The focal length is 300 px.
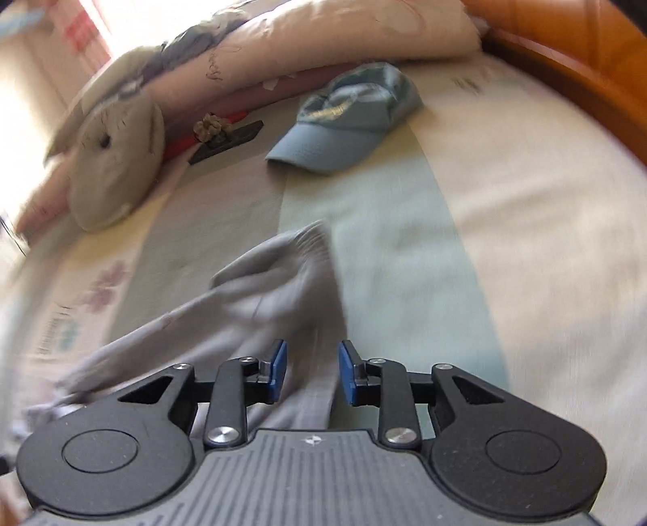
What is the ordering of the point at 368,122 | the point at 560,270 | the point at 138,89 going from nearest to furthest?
1. the point at 560,270
2. the point at 368,122
3. the point at 138,89

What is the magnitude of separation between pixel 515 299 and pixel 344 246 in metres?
0.153

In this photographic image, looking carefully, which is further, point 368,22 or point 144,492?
point 368,22

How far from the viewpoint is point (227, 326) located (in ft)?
0.706

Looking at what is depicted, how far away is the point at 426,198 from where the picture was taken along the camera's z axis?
27.0cm

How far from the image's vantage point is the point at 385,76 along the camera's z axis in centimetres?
36.6

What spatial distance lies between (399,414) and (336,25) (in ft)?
2.198

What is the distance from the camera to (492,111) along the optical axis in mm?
326

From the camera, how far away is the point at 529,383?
143 mm

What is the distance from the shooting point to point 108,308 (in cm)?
35.6

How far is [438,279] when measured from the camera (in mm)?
214

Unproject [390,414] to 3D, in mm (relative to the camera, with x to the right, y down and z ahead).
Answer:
(18, 32, 64)

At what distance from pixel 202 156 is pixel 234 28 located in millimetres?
384

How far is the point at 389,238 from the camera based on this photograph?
25.6 cm

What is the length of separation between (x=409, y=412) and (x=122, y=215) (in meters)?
0.631

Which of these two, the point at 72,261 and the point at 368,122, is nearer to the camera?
the point at 368,122

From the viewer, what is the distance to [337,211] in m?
0.301

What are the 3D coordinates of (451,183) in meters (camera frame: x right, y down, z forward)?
(0.138, -0.095, 0.269)

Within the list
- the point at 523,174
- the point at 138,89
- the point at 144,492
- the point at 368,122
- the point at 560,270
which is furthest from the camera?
the point at 138,89

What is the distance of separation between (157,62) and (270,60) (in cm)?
32.3

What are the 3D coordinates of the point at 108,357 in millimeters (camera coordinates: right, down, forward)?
(-215, 82, 252)

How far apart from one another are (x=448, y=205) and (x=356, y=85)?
9.84 inches

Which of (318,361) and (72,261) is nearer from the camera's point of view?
(318,361)
